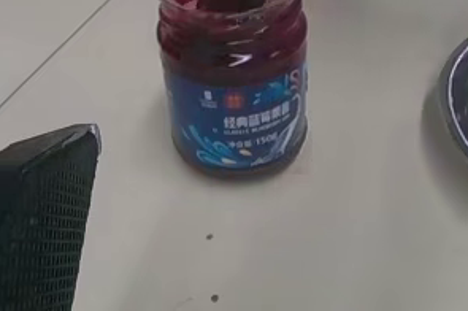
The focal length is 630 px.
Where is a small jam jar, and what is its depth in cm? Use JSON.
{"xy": [234, 65], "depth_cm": 21.9}
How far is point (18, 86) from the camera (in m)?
0.315
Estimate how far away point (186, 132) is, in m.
0.248
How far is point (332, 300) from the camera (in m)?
0.222
